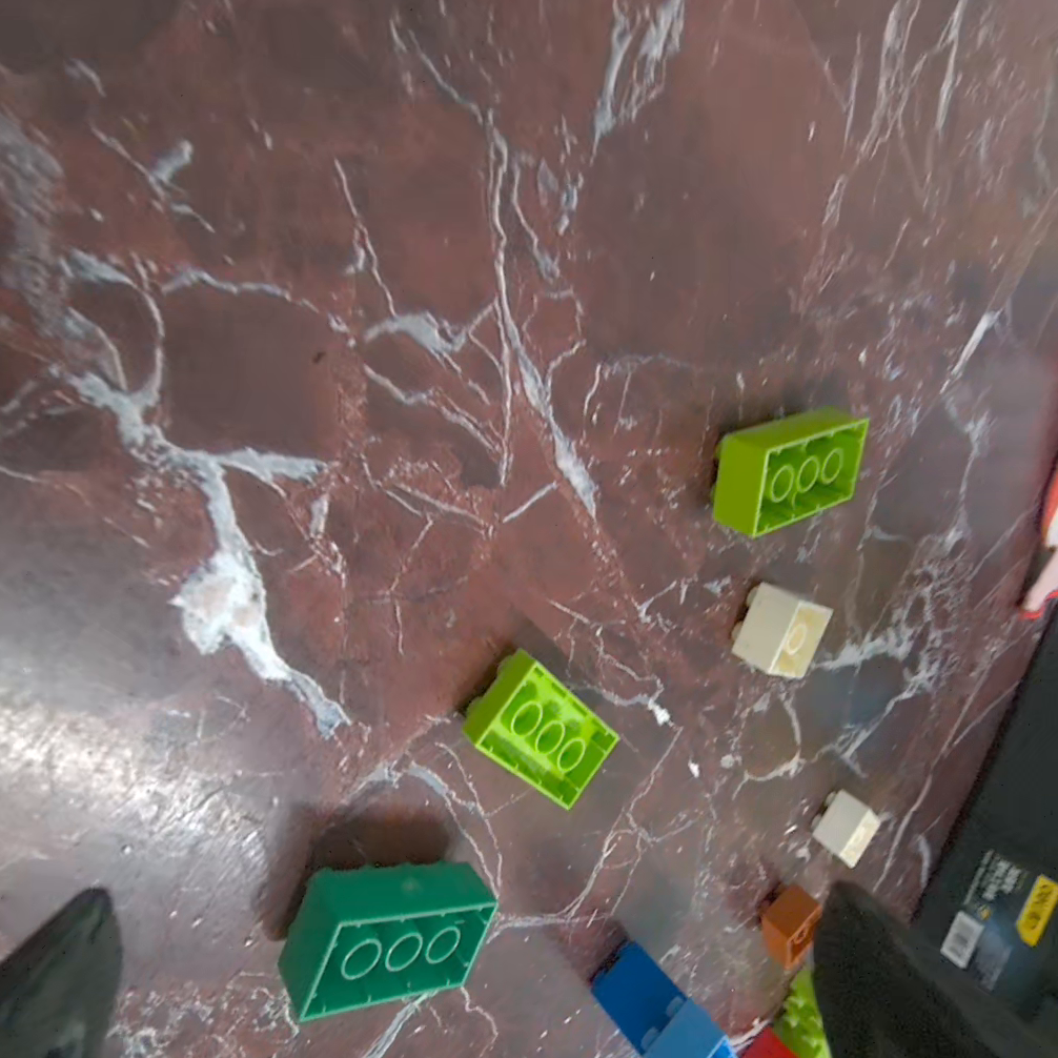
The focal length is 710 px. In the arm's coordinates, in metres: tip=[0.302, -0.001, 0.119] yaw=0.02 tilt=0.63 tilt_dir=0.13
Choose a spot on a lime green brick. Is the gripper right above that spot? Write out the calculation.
Lime green brick: pixel (535, 729)
Where the gripper would land: (219, 591)
Offset right in the image ≈ 0.092 m
Offset up in the image ≈ -0.073 m
Image right, in the arm's axes = (cos(yaw), sin(yaw)) = (cos(0.02), sin(0.02)) = (1.000, 0.020)
Image up, in the arm's axes = (-sin(yaw), cos(yaw)) = (-0.020, 1.000)
Move = offset right × image right + offset up × image up = 0.092 × (1.000, 0.020) + (-0.073) × (-0.020, 1.000) = (0.093, -0.071) m
Goal = tip + move = (0.302, -0.001) + (0.093, -0.071) = (0.395, -0.072) m
Length of the move = √(0.093² + (-0.071)²) = 0.117 m
Lined up (within 0.02 m)? 0.117 ≥ 0.02, so no
